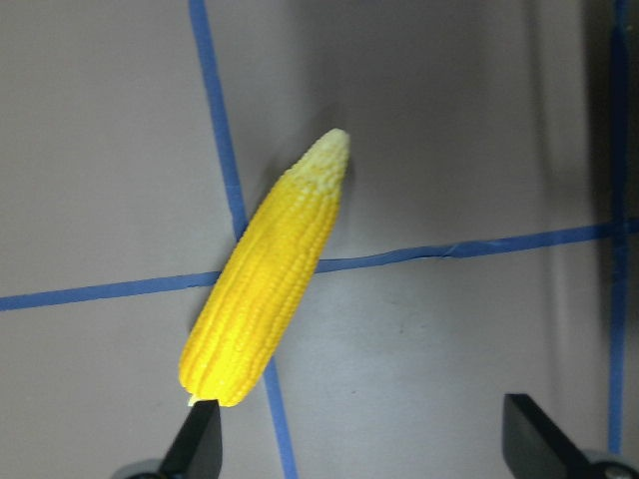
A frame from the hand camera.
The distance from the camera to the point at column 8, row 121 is 28.7 cm.
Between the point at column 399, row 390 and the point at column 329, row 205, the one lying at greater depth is the point at column 399, row 390.
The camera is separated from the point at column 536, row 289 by 31.4 cm.
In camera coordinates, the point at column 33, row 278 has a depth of 31.5 cm.
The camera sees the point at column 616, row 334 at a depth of 32.2 cm.
